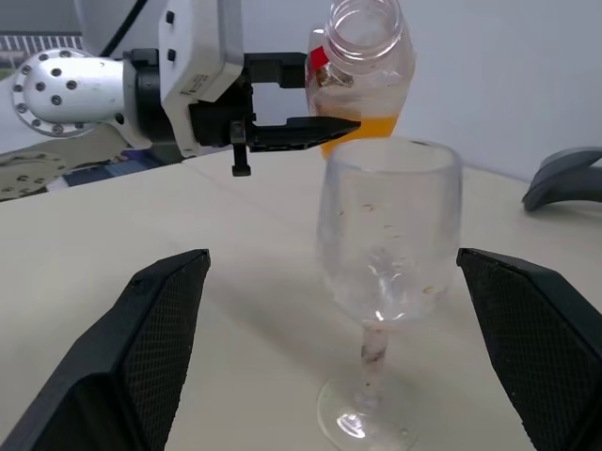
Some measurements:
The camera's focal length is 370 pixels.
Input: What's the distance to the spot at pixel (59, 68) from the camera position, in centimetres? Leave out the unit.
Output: 21.4
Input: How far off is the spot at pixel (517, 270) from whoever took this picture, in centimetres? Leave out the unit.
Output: 7.8
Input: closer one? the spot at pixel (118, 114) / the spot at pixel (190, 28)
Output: spot at pixel (190, 28)
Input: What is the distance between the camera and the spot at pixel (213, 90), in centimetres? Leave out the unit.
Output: 19.3
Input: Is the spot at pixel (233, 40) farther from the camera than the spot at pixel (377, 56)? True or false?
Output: false
